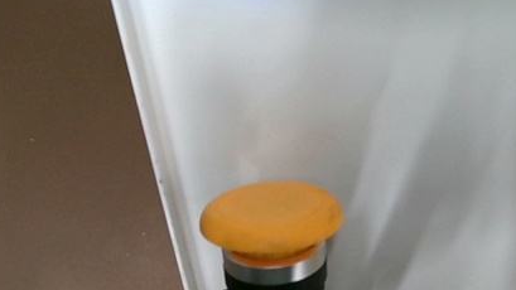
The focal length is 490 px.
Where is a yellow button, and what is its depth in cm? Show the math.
Position in the image: (266, 220)
Edge pixels: (200, 225), (341, 216)
Size in pixels = √((341 - 200)² + (225 - 216)²) = 141 px
Physical size ≈ 3.9 cm
Depth = focal length · physical size / size in pixels = 490 · 3.9 / 141 = 13.6 cm
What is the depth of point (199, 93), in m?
0.154
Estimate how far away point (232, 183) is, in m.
0.167
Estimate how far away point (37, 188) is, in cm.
38.1
